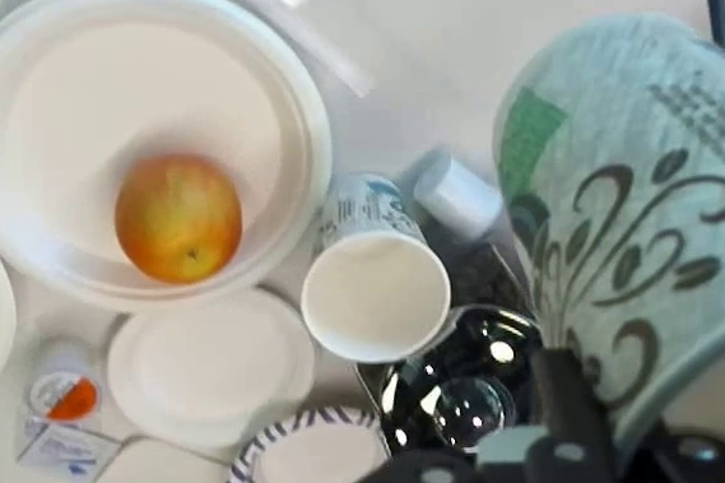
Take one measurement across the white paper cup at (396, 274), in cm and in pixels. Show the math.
Actual span ≈ 8.4 cm
Endpoints: (315, 255), (450, 288)
Apparent span = √((450 − 315)² + (288 − 255)²) = 139 px
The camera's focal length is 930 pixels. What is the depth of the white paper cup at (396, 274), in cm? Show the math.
Distance from the camera = focal length × actual span ÷ apparent span = 930 × 8.4 ÷ 139 = 56.2 cm
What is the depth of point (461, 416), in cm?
58.1
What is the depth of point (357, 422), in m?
0.74
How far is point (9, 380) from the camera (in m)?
0.66
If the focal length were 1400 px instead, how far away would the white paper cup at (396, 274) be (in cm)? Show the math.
Distance from the camera = focal length × actual span ÷ apparent span = 1400 × 8.4 ÷ 139 = 84.6 cm
